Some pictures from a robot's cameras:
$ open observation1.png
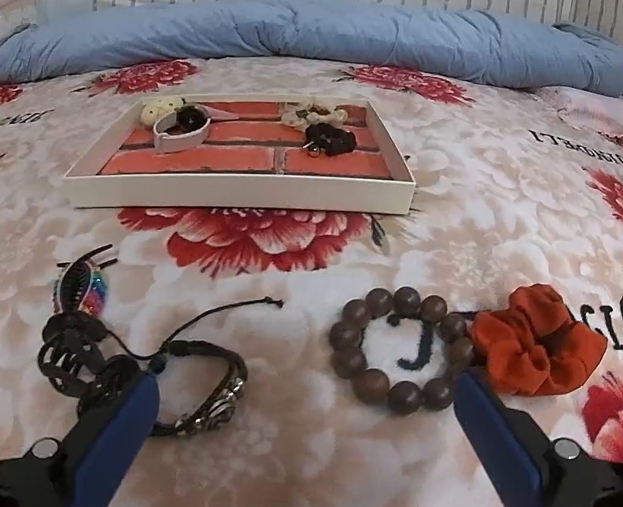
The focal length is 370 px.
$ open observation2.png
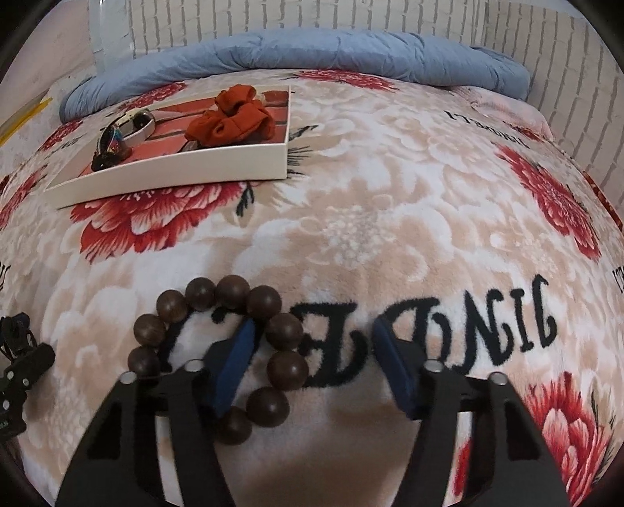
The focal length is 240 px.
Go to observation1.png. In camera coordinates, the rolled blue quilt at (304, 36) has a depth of 30.3 in.
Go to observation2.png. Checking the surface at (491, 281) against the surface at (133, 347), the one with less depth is the surface at (133, 347).
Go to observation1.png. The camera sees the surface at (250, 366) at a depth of 8.0 in.
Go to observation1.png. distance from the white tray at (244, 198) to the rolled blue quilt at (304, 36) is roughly 25.7 in
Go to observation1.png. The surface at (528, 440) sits 2.7 in from the camera.
